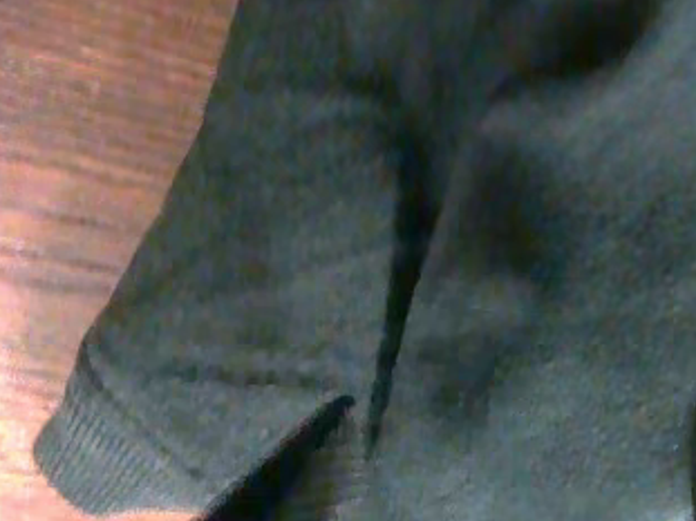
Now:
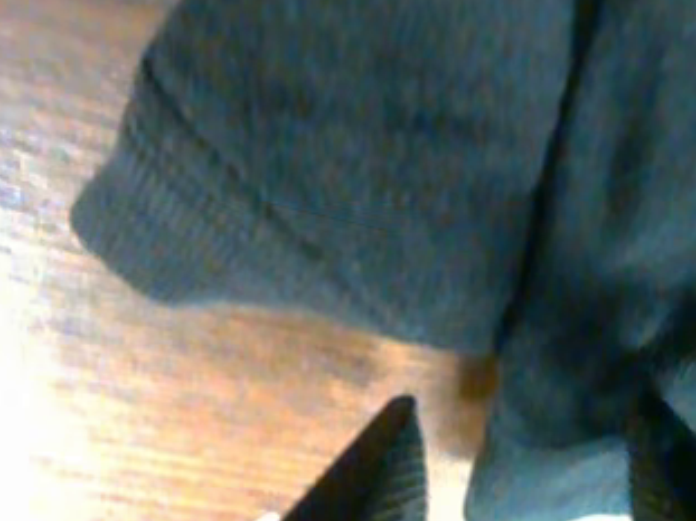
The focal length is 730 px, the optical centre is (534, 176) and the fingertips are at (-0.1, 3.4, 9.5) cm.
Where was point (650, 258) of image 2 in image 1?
[459, 486]
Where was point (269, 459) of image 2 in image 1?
out of view
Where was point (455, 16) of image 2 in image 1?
[296, 306]
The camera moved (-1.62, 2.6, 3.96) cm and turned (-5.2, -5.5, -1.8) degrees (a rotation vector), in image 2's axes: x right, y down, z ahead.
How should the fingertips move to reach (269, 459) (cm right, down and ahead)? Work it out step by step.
Same point in image 1: out of view, so can't triangulate
Depth by eye ≈ 10.6 cm
Right of the camera = (x - centre x) * depth / focal length = (269 - 534) * 10.6 / 730 = -3.8 cm
Down from the camera = (y - centre y) * depth / focal length = (459 - 176) * 10.6 / 730 = 4.1 cm
From the fingertips = (right, down, depth) - fingertips = (-3.8, 4.1, 10.6) - (-0.1, 3.4, 9.5) = (-3.7, 0.7, 1.1) cm
Between the fingers? maybe
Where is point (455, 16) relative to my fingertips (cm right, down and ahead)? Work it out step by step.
Same point in image 1: (296, 306)
Lens distortion: small
Corrected for the turn = (296, 306) rotated by (5.2, 5.5, 1.8) degrees = (371, 230)
Shift in y = 230 - 16 = 214 px
Pixels from centre = 230 - 176 = 54 px
Depth = (focal length * move down - pixels from centre * move ahead) / shift = (730 * 2.6 - 54 * 3.96) / 214 = (1898 - 213.84) / 214 = 1684.16 / 214 = 7.9 cm
Right of the camera = (x - centre x) * depth / focal length = (455 - 534) * 7.9 / 730 = -0.9 cm
Down from the camera = (y - centre y) * depth / focal length = (16 - 176) * 7.9 / 730 = -1.7 cm
From the fingertips = (right, down, depth) - fingertips = (-0.9, -1.7, 7.9) - (-0.1, 3.4, 9.5) = (-0.8, -5.1, -1.6) cm
Between the fingers? no
